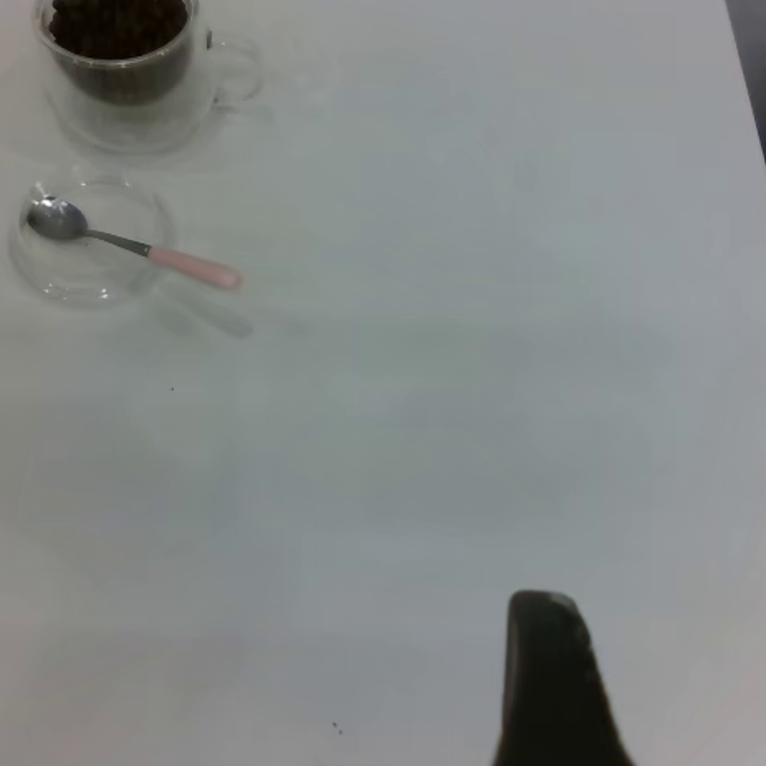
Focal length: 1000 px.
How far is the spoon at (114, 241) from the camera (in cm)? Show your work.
Actual span ≈ 12.3 cm
Edge pixels: (30, 210), (235, 286)
Apparent span = √((235 − 30)² + (286 − 210)²) = 219 px
Distance = focal length × actual span ÷ apparent span = 1000 × 12.3 ÷ 219 = 56.2 cm
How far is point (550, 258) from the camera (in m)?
0.564
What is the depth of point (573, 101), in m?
0.620
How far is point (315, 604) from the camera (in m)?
0.467
